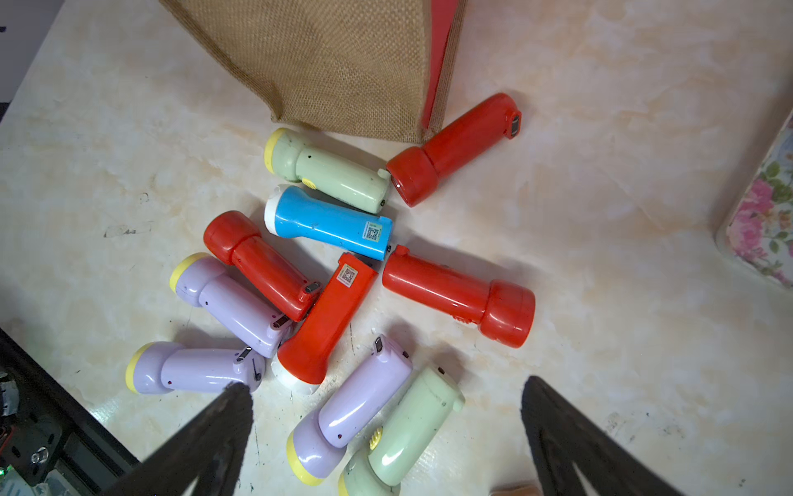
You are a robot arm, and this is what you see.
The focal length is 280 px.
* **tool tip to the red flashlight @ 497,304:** 14.7 cm
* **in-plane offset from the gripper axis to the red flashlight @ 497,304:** right: 8.4 cm and down: 5.0 cm
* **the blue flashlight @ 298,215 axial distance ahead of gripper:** 17.2 cm
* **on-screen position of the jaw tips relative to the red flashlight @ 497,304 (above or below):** below
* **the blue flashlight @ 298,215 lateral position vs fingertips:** left: 8.2 cm
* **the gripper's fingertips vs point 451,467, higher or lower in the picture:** higher
